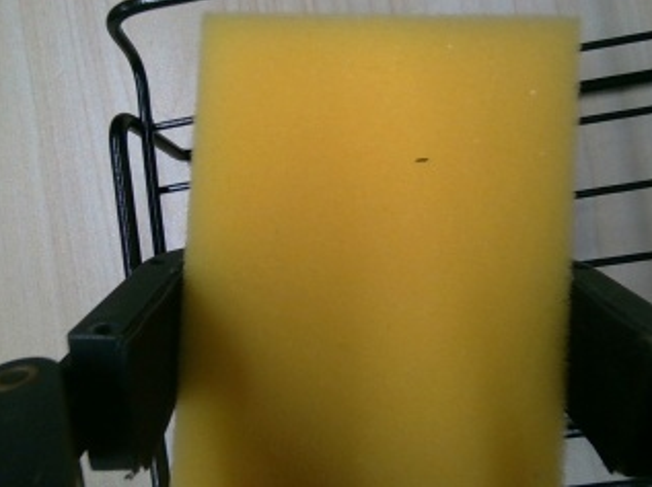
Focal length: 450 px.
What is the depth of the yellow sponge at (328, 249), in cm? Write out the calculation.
Real size ≈ 6.0 cm
Edge pixels: (187, 245), (569, 258)
Size in pixels = sqrt((569 - 187)^2 + (258 - 245)^2) = 382 px
Distance = focal length * real size / size in pixels = 450 * 6.0 / 382 = 7.1 cm
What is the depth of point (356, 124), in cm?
7.1
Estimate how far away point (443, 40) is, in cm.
7.6
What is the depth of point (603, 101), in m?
0.141
